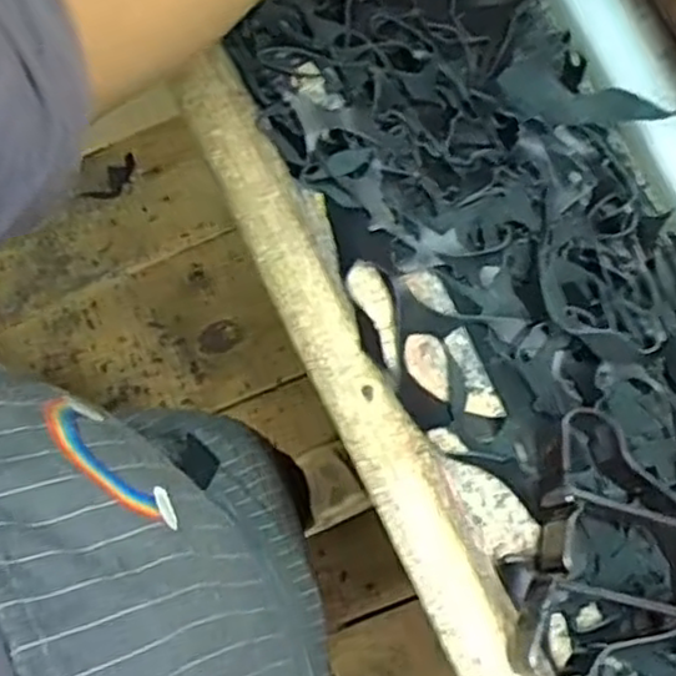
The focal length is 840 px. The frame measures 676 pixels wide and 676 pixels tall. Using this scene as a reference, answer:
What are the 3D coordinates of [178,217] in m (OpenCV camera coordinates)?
(-0.266, -0.201, 1.419)

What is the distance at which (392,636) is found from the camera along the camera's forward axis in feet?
4.212

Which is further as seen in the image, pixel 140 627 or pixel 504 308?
pixel 504 308

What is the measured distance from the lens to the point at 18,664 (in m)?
0.205

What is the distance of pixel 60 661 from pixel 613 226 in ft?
1.246

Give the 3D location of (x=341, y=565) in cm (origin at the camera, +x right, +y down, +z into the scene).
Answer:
(0.5, 35.7, 131.7)

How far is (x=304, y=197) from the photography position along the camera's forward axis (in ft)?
1.643

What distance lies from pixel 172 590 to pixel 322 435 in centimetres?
106.3

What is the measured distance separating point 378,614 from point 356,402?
961 millimetres

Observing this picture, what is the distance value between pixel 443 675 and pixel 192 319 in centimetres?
68.0

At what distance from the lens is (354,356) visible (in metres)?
0.450

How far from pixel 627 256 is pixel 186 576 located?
0.333 meters

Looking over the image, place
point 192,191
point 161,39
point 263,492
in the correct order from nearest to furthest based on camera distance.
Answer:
1. point 161,39
2. point 263,492
3. point 192,191

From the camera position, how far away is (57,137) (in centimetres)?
33.1

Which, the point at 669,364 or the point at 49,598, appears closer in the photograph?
the point at 49,598

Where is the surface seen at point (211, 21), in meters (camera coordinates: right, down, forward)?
(-0.053, -0.133, 0.356)

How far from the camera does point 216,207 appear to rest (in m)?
1.426

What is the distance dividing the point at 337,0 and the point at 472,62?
90 millimetres

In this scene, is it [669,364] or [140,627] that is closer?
[140,627]

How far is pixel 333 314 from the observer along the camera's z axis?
0.456 meters

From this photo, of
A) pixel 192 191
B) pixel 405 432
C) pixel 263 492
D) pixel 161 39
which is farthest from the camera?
pixel 192 191

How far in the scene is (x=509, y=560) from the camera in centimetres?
45.4

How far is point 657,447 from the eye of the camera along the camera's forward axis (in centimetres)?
46.1
